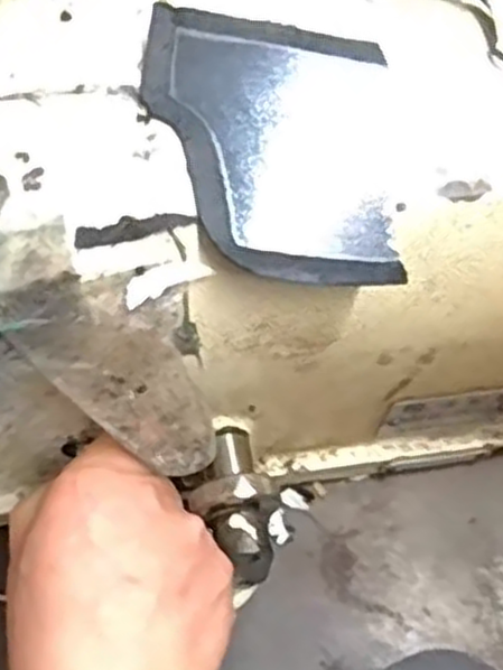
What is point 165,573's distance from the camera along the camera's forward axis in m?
0.286

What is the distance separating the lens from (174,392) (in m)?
0.291

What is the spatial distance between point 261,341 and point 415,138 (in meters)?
0.090

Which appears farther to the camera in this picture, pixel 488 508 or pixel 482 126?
pixel 488 508

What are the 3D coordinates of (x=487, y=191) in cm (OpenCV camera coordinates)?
(7.9, -4.9, 30.0)

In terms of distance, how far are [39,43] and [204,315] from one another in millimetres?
125

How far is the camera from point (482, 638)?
14.39 inches

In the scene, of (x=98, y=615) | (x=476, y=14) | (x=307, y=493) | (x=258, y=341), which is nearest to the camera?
(x=98, y=615)

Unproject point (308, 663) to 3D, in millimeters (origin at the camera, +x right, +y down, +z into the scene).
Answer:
(22, 130, 353)

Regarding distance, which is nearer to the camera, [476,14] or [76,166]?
[76,166]

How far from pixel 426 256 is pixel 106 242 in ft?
0.354

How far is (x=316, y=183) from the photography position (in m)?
0.295

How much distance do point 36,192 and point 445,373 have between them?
0.169 meters

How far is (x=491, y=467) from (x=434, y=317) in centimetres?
11.7

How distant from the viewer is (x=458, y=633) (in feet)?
1.195

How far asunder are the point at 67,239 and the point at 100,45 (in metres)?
0.090

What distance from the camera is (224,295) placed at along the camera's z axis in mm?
288

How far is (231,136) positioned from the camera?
29.8 centimetres

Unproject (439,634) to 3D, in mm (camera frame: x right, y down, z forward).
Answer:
(75, 120, 363)

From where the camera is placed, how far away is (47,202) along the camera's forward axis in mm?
282

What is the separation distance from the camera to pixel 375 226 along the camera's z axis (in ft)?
0.958

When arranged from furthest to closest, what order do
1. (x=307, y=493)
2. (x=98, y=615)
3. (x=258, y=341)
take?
(x=307, y=493), (x=258, y=341), (x=98, y=615)

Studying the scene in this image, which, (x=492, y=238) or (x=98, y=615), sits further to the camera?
(x=492, y=238)
